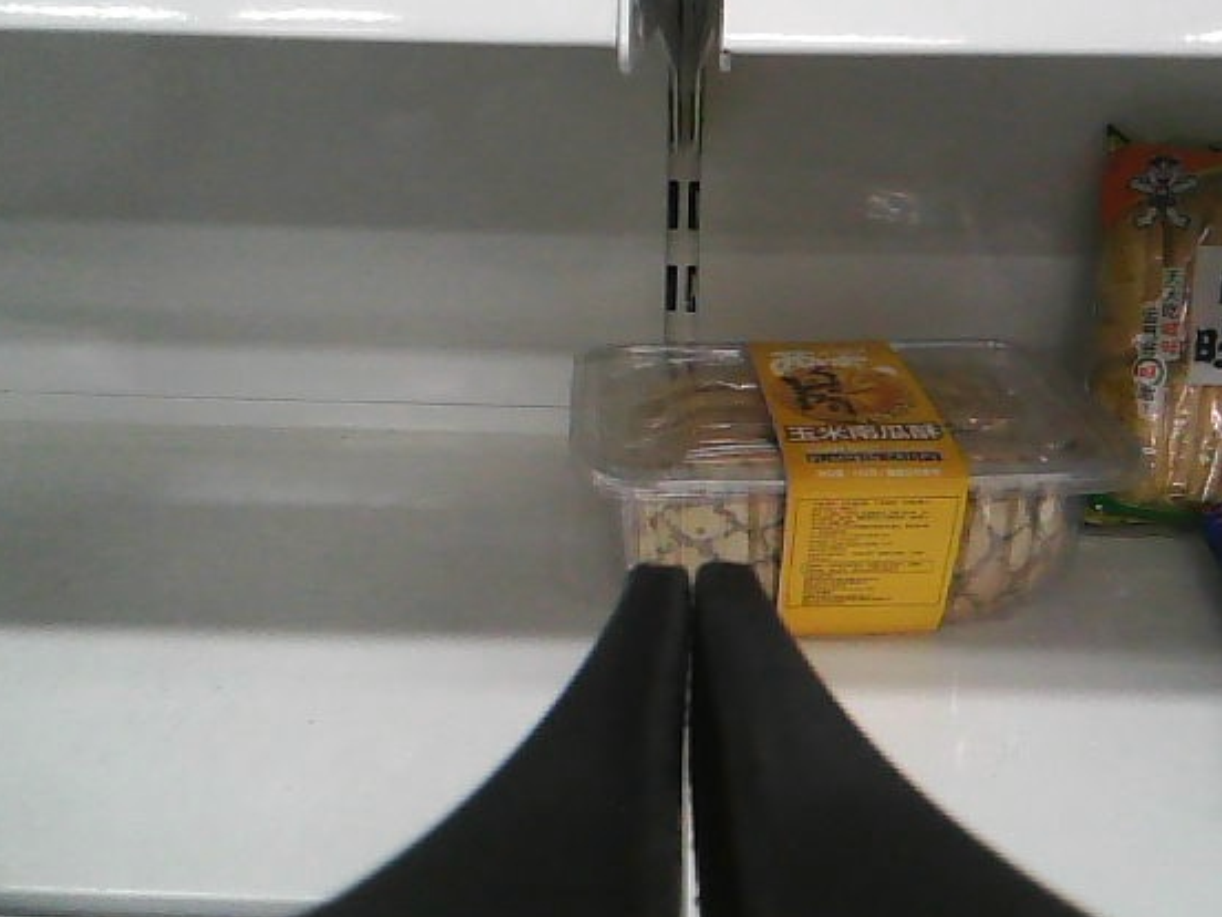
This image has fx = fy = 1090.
1. please estimate depth for the yellow label located at column 840, row 475
Depth: 433mm.
2. How wide does the hand have to open to take the yellow label located at column 840, row 475?
74mm or so.
